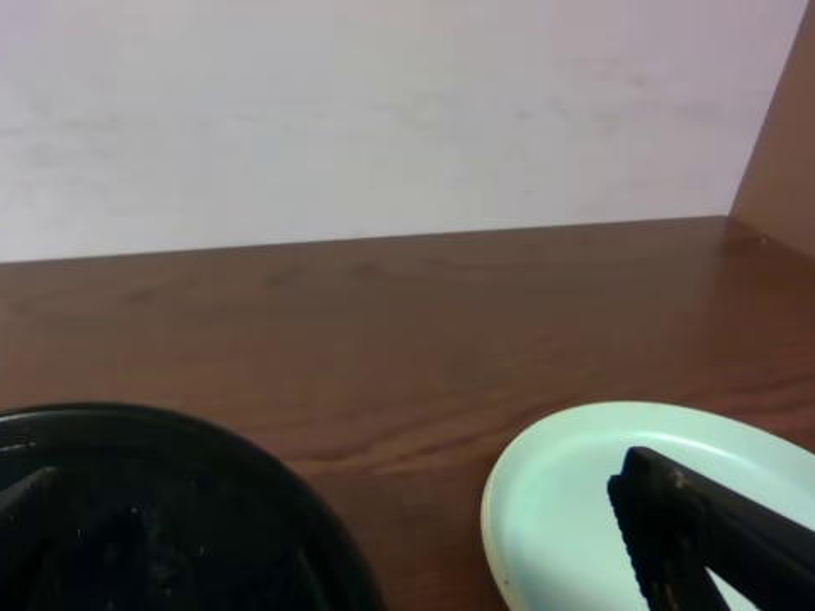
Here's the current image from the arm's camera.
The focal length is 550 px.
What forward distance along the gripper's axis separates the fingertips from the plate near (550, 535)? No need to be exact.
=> Estimated 14 centimetres.
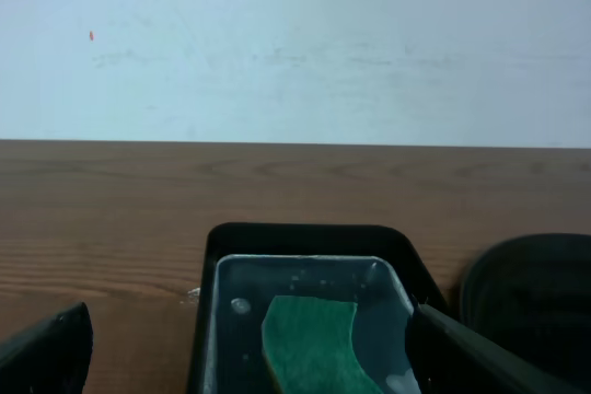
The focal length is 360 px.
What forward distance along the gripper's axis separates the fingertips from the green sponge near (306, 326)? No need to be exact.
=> Estimated 12 centimetres.
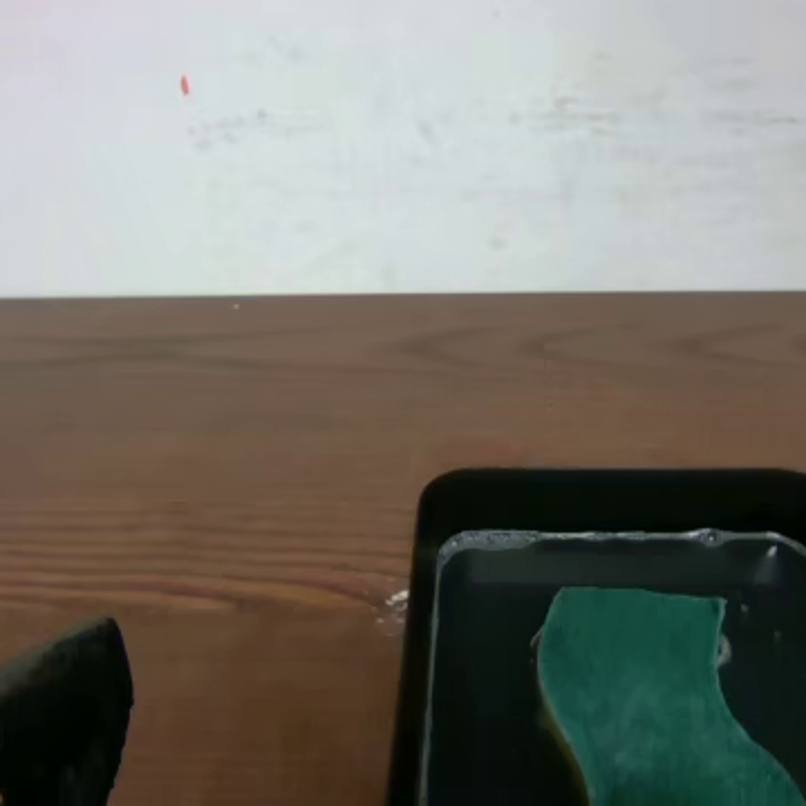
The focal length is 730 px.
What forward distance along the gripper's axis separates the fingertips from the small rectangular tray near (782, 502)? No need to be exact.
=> Estimated 21 centimetres.
